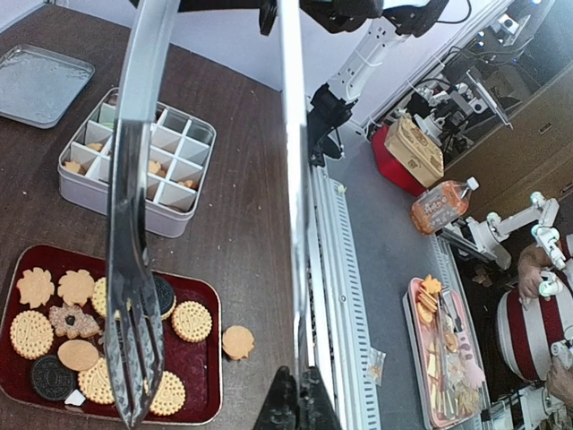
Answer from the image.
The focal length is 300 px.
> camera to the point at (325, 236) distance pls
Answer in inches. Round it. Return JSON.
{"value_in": 21}
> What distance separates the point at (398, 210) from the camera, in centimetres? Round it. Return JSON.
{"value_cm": 76}
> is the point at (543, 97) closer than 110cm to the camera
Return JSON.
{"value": false}
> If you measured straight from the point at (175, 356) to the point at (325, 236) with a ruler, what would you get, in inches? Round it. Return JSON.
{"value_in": 13}
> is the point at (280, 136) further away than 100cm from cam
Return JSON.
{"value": false}
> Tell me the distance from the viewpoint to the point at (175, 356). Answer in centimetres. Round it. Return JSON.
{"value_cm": 29}
